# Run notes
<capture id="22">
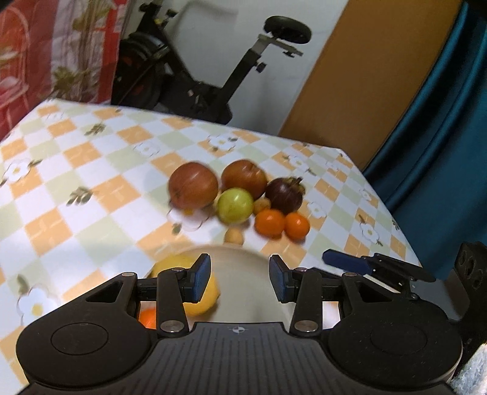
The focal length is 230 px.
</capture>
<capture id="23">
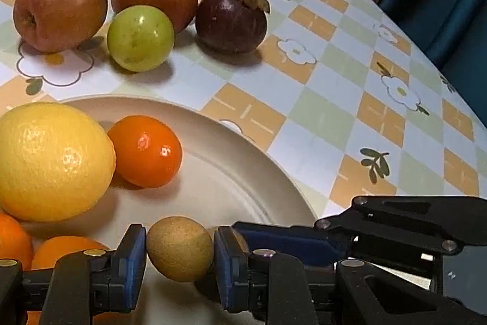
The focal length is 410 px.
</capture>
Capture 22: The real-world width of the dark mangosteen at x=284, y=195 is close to 5.7 centimeters.
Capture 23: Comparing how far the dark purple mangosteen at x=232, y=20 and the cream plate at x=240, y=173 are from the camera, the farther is the dark purple mangosteen.
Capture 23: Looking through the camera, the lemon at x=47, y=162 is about 16.1 centimeters away.
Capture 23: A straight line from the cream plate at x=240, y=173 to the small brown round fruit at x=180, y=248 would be 10.4 centimeters long.
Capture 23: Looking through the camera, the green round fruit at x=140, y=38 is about 26.0 centimeters away.
